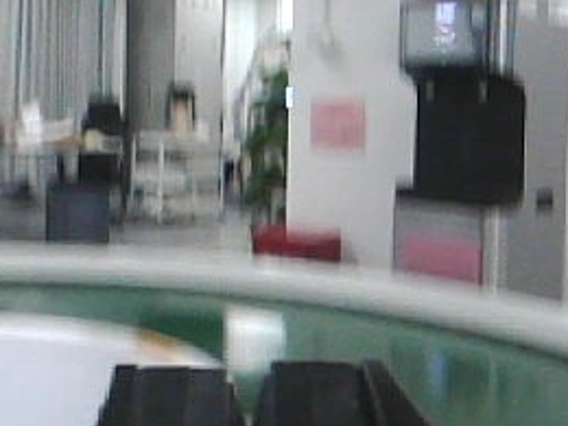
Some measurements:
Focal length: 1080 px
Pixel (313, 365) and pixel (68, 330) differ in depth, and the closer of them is pixel (313, 365).
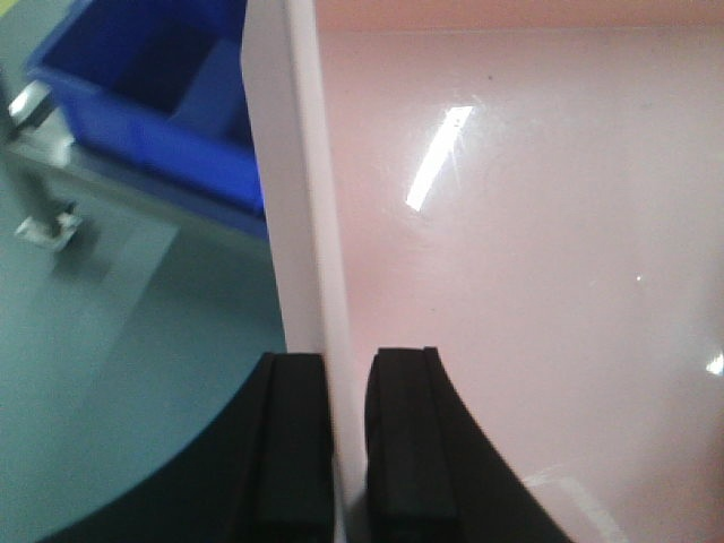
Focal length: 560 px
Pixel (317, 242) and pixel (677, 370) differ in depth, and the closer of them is pixel (317, 242).
